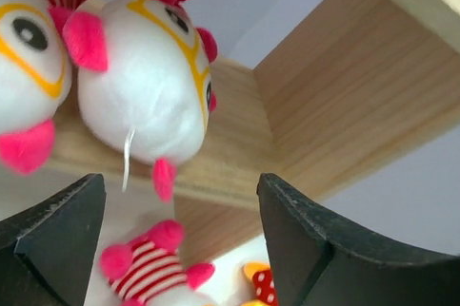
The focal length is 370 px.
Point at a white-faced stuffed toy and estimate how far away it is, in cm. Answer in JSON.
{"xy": [141, 55], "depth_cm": 20.9}
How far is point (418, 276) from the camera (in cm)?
4.4
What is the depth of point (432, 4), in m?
0.177
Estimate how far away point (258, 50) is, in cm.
76.9
